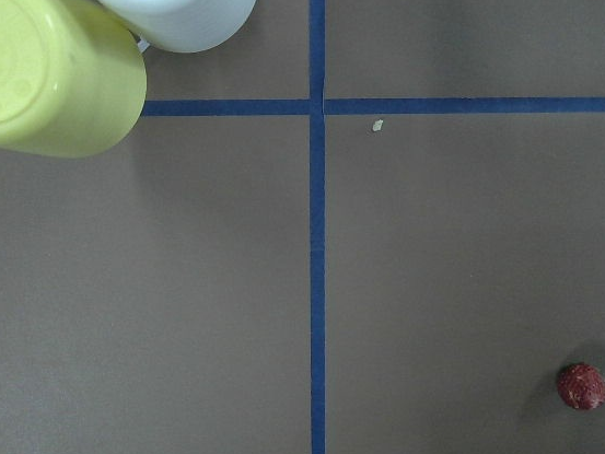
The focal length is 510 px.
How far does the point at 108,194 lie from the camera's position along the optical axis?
0.321 metres

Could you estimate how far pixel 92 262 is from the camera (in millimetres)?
328

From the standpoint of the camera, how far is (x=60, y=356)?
337mm

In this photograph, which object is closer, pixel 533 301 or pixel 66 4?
pixel 66 4

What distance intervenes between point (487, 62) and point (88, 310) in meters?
0.305

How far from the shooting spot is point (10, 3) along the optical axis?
0.155 meters

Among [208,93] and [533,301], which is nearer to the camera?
[208,93]

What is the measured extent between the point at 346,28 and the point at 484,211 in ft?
0.490

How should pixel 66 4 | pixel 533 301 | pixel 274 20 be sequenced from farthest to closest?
pixel 533 301 → pixel 274 20 → pixel 66 4

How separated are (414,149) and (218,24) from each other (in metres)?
0.166

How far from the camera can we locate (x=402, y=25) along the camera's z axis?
0.318m

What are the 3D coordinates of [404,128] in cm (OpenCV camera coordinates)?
(6.5, -6.4, 32.9)

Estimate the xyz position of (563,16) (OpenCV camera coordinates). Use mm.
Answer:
(166, -133, 325)

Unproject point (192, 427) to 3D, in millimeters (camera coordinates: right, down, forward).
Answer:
(-77, 139, 354)

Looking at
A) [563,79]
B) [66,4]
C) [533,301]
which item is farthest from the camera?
[533,301]

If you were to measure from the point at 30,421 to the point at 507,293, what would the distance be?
0.338m

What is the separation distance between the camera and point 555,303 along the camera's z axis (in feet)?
1.176

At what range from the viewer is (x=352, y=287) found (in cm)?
34.5

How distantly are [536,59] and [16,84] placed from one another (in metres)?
0.301

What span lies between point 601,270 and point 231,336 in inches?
10.16

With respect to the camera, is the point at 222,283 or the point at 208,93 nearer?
the point at 208,93

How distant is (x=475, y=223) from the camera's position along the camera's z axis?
0.344 metres

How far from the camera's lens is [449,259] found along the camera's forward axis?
347 mm
